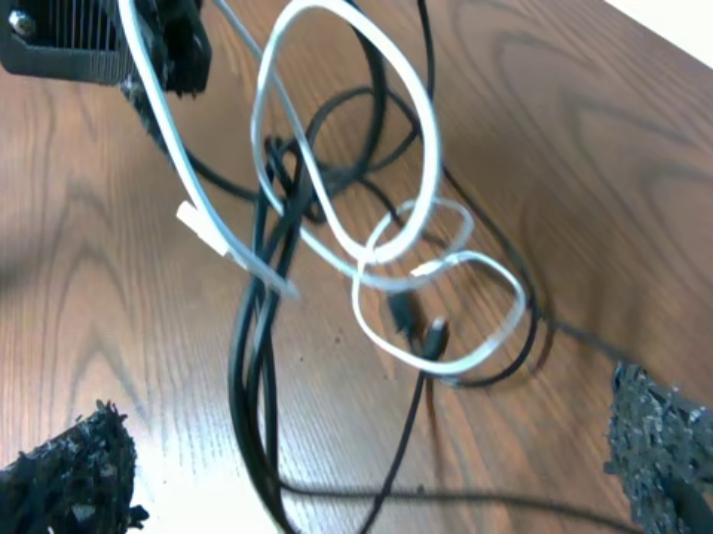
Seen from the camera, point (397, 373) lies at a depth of thirty-four centimetres.
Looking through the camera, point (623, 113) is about thirty-nine centimetres away.
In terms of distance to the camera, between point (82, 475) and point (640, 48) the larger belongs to point (640, 48).
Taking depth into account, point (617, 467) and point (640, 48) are forty-six centimetres apart.
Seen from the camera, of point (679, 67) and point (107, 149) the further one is point (107, 149).
